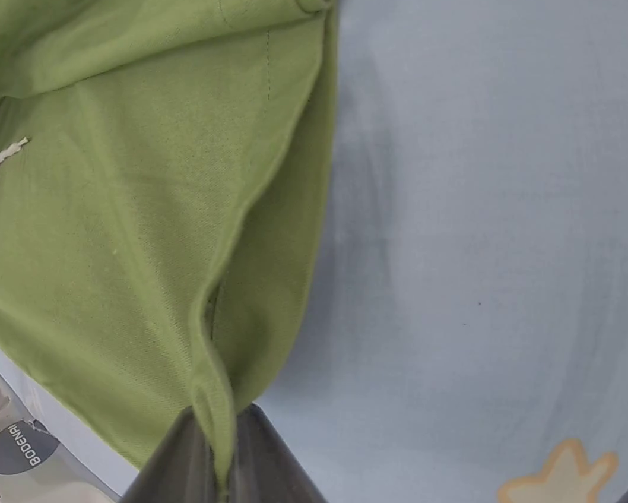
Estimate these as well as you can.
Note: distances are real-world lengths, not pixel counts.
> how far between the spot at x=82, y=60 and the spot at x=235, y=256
About 0.123 meters.
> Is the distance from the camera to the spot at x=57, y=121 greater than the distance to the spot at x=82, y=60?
Yep.
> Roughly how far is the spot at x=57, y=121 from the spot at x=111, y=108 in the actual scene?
About 0.060 meters.
